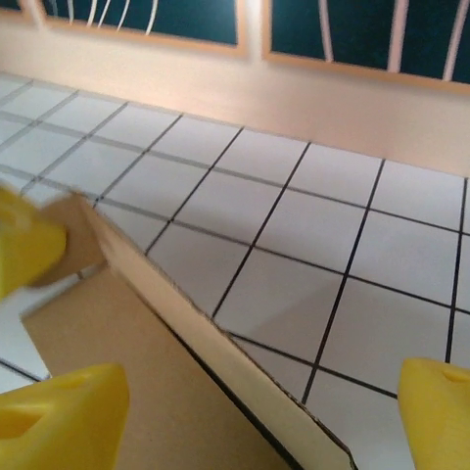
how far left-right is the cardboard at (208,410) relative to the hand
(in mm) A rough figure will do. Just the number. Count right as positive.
-20
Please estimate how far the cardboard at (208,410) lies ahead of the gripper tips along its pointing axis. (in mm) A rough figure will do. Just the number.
38
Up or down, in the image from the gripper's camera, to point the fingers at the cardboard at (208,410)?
down
